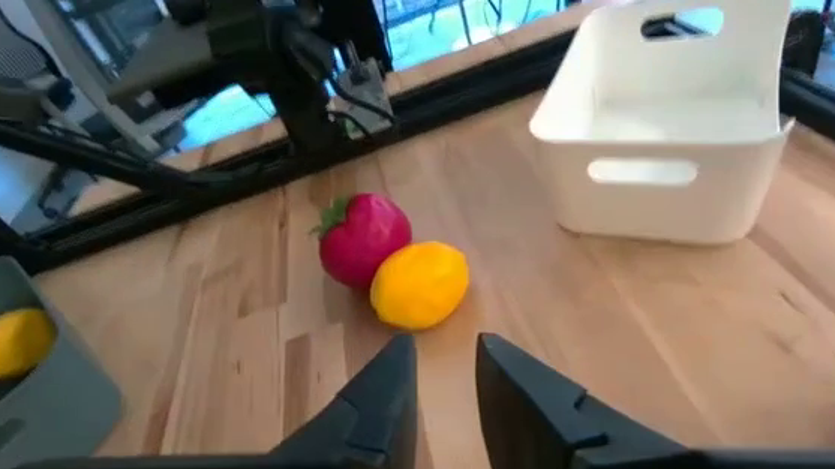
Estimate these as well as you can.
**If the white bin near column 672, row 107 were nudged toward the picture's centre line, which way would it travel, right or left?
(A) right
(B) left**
(B)

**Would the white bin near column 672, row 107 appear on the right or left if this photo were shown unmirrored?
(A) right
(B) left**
(A)

